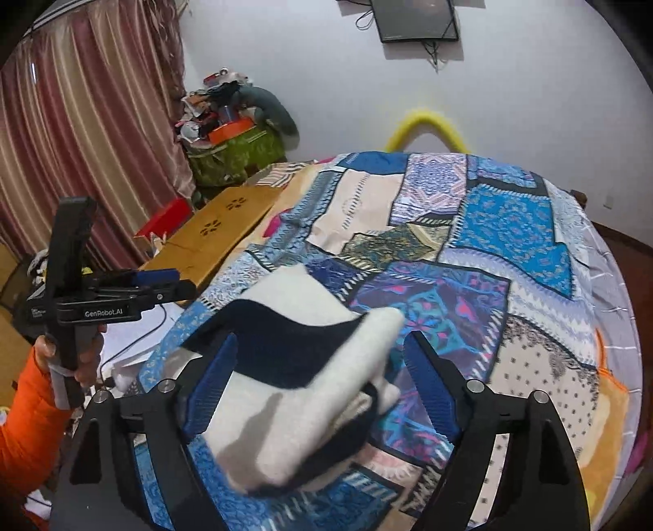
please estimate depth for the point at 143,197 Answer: It's about 132.9 centimeters away.
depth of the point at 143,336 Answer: The point at 143,336 sits about 49.8 centimeters away.
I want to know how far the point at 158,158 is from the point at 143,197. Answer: About 32.5 centimeters apart.
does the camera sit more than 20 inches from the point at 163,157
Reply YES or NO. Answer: YES
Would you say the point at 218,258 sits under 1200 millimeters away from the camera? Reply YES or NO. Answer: YES
